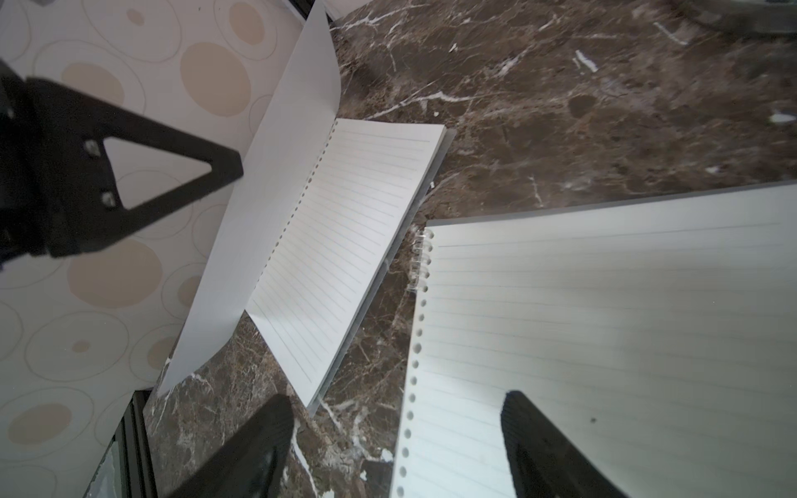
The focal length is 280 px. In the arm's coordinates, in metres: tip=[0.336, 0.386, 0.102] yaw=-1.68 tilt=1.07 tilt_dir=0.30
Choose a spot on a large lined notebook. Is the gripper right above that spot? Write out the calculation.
Large lined notebook: pixel (624, 312)
Spot straight below the gripper: (488, 405)
Offset right in the picture ≈ 0.073 m
Offset up in the picture ≈ 0.039 m
Picture right, in the arm's axes = (cos(yaw), sin(yaw)) = (cos(-1.68), sin(-1.68)) = (-0.109, -0.994)
Picture up, in the arm's axes = (-sin(yaw), cos(yaw)) = (0.994, -0.109)
Move = offset right × picture right + offset up × picture up = 0.073 × (-0.109, -0.994) + 0.039 × (0.994, -0.109) = (0.031, -0.077) m
New position = tip + move = (0.336, 0.386) + (0.031, -0.077) = (0.367, 0.309) m
Distance to move = √(0.031² + (-0.077)²) = 0.083 m
Lined up (within 0.02 m)? 0.083 ≥ 0.02, so no
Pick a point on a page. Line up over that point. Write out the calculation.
Page: pixel (369, 170)
Spot straight below the gripper: (488, 405)
Offset right in the picture ≈ -0.096 m
Offset up in the picture ≈ 0.206 m
Picture right, in the arm's axes = (cos(yaw), sin(yaw)) = (cos(-1.68), sin(-1.68)) = (-0.109, -0.994)
Picture up, in the arm's axes = (-sin(yaw), cos(yaw)) = (0.994, -0.109)
Move = offset right × picture right + offset up × picture up = -0.096 × (-0.109, -0.994) + 0.206 × (0.994, -0.109) = (0.215, 0.073) m
New position = tip + move = (0.336, 0.386) + (0.215, 0.073) = (0.551, 0.459) m
Distance to move = √(0.215² + 0.073²) = 0.227 m
Lined up before the move (within 0.02 m)? 0.227 ≥ 0.02, so no
